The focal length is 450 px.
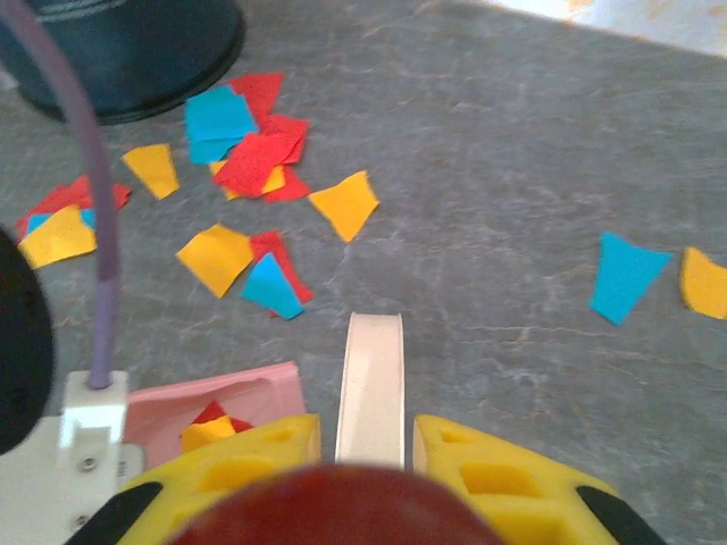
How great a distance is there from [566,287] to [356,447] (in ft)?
0.711

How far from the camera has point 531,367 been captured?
282mm

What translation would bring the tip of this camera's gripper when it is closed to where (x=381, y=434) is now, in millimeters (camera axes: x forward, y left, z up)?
(60, -4, -22)

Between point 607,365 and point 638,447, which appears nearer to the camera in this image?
point 638,447

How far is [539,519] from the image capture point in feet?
0.200

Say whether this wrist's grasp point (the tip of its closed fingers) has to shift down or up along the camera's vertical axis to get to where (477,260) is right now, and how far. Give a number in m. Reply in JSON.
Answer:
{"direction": "up", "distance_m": 0.041}

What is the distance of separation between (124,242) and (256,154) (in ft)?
0.410

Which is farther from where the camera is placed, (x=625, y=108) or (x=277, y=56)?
(x=277, y=56)

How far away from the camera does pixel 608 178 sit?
0.352 meters

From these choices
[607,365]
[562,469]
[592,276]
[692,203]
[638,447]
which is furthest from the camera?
[692,203]

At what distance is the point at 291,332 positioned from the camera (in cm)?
30.1

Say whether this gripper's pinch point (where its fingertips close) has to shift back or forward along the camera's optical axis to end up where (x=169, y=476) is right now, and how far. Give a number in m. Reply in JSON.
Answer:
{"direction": "back", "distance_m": 0.026}

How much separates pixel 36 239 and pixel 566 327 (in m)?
0.399

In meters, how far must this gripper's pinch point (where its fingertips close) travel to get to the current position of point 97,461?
0.130

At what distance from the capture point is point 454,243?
32.8cm

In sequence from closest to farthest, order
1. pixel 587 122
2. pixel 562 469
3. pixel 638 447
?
pixel 562 469, pixel 638 447, pixel 587 122

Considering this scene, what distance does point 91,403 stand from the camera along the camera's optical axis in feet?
0.532

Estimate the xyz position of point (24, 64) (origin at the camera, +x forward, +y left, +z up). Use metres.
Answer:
(0.358, 0.280, 0.167)

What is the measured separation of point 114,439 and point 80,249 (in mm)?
224

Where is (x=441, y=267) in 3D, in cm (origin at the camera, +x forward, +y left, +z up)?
(32.0, -5.3, 0.1)

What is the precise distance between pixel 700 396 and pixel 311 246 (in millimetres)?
271

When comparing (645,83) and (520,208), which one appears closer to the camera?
(520,208)

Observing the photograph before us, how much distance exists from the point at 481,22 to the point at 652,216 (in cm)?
26.7

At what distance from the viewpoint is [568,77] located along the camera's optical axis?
1.346ft

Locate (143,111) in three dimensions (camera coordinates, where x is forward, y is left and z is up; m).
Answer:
(0.402, 0.205, 0.143)

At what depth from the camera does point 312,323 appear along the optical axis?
303 mm

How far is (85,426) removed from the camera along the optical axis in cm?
16.5
